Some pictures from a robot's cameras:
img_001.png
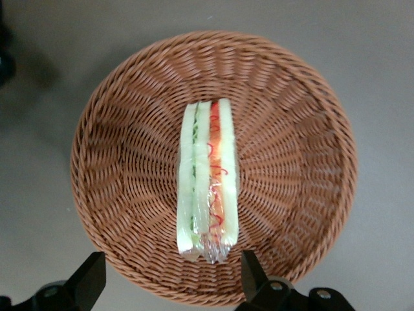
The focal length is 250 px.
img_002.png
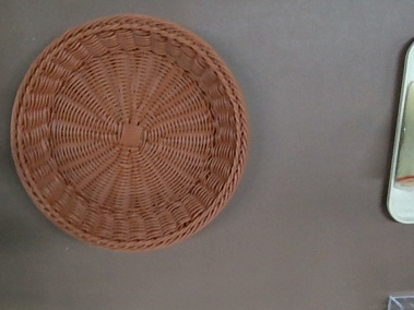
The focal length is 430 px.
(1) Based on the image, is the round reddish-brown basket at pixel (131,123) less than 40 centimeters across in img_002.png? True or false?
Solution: true
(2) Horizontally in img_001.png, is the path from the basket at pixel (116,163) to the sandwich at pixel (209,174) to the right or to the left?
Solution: right
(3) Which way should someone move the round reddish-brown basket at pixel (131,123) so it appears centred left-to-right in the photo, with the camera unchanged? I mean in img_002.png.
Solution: right
